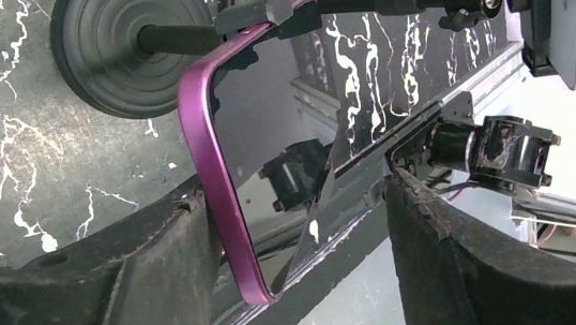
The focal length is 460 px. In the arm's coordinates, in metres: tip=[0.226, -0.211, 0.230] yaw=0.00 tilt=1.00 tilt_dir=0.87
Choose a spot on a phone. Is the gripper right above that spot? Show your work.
Phone: pixel (259, 145)
Spot straight below the gripper: (290, 168)
Error right in the image ~ -0.018 m
Error up in the image ~ 0.012 m
Image right, in the arm's axes = (cos(yaw), sin(yaw)) = (cos(0.00), sin(0.00)) = (1.000, 0.000)
Image up, in the arm's axes = (-sin(yaw), cos(yaw)) = (0.000, 1.000)
Move = error right * image right + error up * image up = -0.018 * (1.000, 0.000) + 0.012 * (0.000, 1.000) = (-0.018, 0.012) m
Target = tip + move = (0.226, -0.211) + (-0.018, 0.012) = (0.208, -0.199) m
Length of the move = sqrt((-0.018)**2 + 0.012**2) = 0.022 m
Lined up (within 0.02 m)? 0.022 >= 0.02, so no
